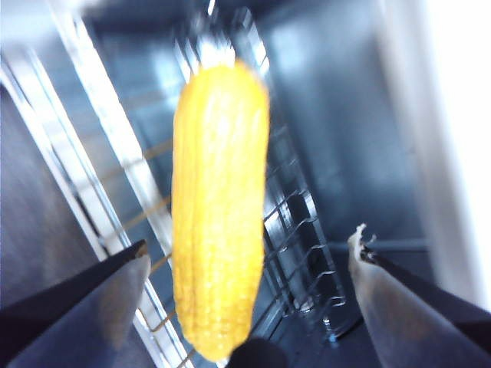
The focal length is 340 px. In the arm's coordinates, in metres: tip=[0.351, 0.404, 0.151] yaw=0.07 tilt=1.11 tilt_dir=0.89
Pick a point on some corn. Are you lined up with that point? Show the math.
Corn: at (220, 208)
Spot straight below the gripper: (186, 256)
Offset right in the picture: about 0.003 m
Offset up in the picture: about 0.020 m
Picture right, in the arm's axes = (cos(yaw), sin(yaw)) = (cos(0.07), sin(0.07)) = (0.998, 0.070)
Picture up, in the arm's axes = (-sin(yaw), cos(yaw)) = (-0.070, 0.998)
Move = offset right * picture right + offset up * picture up = 0.003 * (0.998, 0.070) + 0.020 * (-0.070, 0.998) = (0.002, 0.020) m
New position = tip + move = (0.351, 0.404) + (0.002, 0.020) = (0.353, 0.424) m
Length of the move = sqrt(0.002^2 + 0.020^2) = 0.02010 m
Lined up (within 0.02 m)? 0.02010 >= 0.02, so no
